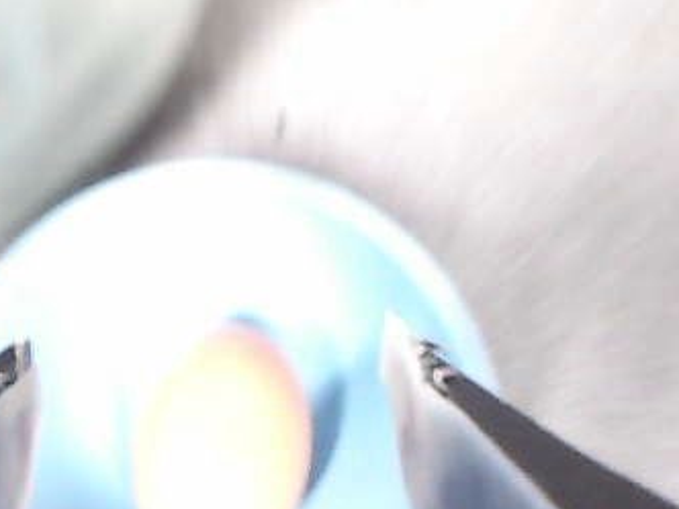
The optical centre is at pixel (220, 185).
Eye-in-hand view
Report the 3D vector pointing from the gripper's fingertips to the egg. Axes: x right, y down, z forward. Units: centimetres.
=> [0.1, 3.5, 7.9]
